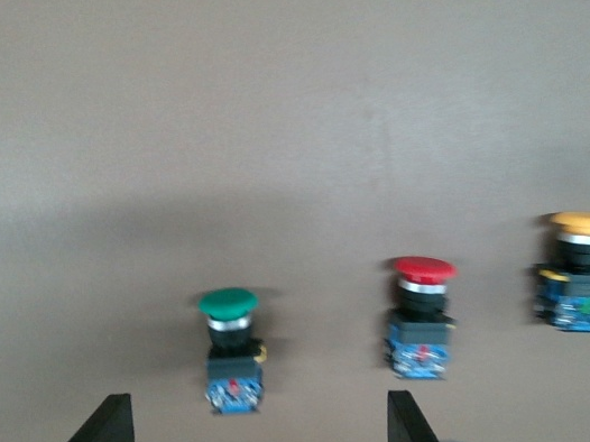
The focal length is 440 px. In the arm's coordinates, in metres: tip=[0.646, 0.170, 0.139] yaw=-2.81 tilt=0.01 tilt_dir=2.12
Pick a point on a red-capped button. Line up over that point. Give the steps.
Red-capped button: pixel (424, 270)
Spot straight below the gripper: (271, 302)
Offset right in the image ~ 0.099 m
Offset up in the image ~ 0.026 m
Image right, in the arm's axes = (cos(yaw), sin(yaw)) = (cos(-2.81), sin(-2.81)) = (-0.946, -0.326)
Image up, in the arm's axes = (-sin(yaw), cos(yaw)) = (0.326, -0.946)
Move = offset right * image right + offset up * image up = 0.099 * (-0.946, -0.326) + 0.026 * (0.326, -0.946) = (-0.085, -0.057) m
Goal = tip + move = (0.646, 0.170) + (-0.085, -0.057) = (0.561, 0.113) m
Length of the move = sqrt((-0.085)**2 + (-0.057)**2) = 0.102 m
Lined up to begin with (within 0.02 m)? 0.102 >= 0.02, so no
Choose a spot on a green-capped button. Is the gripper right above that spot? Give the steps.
Green-capped button: pixel (227, 304)
Spot straight below the gripper: (271, 302)
Offset right in the image ~ -0.027 m
Offset up in the image ~ 0.006 m
Image right, in the arm's axes = (cos(yaw), sin(yaw)) = (cos(-2.81), sin(-2.81)) = (-0.946, -0.326)
Image up, in the arm's axes = (-sin(yaw), cos(yaw)) = (0.326, -0.946)
Move = offset right * image right + offset up * image up = -0.027 * (-0.946, -0.326) + 0.006 * (0.326, -0.946) = (0.027, 0.003) m
Goal = tip + move = (0.646, 0.170) + (0.027, 0.003) = (0.673, 0.173) m
Length of the move = sqrt(0.027**2 + 0.003**2) = 0.027 m
Lined up (within 0.02 m)? 0.027 >= 0.02, so no
